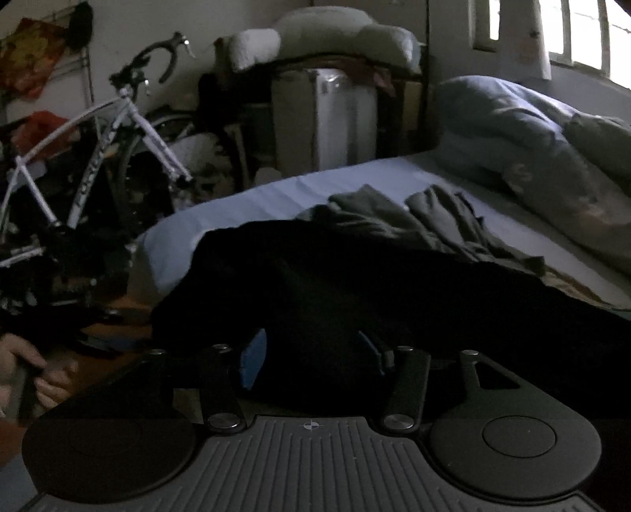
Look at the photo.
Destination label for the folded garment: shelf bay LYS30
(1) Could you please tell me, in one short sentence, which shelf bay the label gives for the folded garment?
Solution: The label gives shelf bay LYS30.
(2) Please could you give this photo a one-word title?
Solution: Bedroom
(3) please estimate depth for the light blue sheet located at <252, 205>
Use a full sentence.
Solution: The distance from the camera to the light blue sheet located at <252, 205> is 0.635 m.
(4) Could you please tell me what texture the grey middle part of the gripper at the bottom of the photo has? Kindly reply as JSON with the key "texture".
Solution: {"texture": "ribbed"}
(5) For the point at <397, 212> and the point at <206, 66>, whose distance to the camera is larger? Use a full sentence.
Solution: Of the point at <397, 212> and the point at <206, 66>, the camera is farther from the point at <206, 66>.
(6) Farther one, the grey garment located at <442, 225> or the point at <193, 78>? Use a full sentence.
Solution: In this photo, of the grey garment located at <442, 225> and the point at <193, 78>, the more distant one is the point at <193, 78>.
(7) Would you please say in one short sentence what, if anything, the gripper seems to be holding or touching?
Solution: The gripper appears to be at the black fabric on the bed, though it isn't clear whether it is gripping it.
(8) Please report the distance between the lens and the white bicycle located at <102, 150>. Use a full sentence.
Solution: From the lens, the white bicycle located at <102, 150> is about 0.835 m away.
